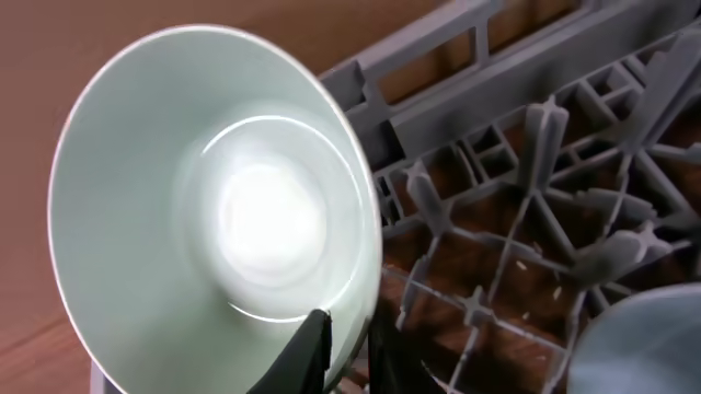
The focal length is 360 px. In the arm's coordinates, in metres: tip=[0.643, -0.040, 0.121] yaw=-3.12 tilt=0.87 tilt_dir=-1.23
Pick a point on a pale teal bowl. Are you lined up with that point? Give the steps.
Pale teal bowl: at (198, 186)
Where the gripper would land if lowered vertically: (424, 333)
Error right in the image: about -0.069 m
Error up in the image: about 0.054 m
Image right, in the arm's axes = (cos(yaw), sin(yaw)) = (cos(-3.12), sin(-3.12)) = (-1.000, -0.022)
Image up, in the arm's axes = (-sin(yaw), cos(yaw)) = (0.022, -1.000)
Move = error right * image right + error up * image up = -0.069 * (-1.000, -0.022) + 0.054 * (0.022, -1.000) = (0.070, -0.052) m
Target = tip + move = (0.643, -0.040) + (0.070, -0.052) = (0.713, -0.092) m
Distance to move = sqrt(0.070^2 + (-0.052)^2) = 0.087 m
Lined up (within 0.02 m)? 0.087 >= 0.02, so no
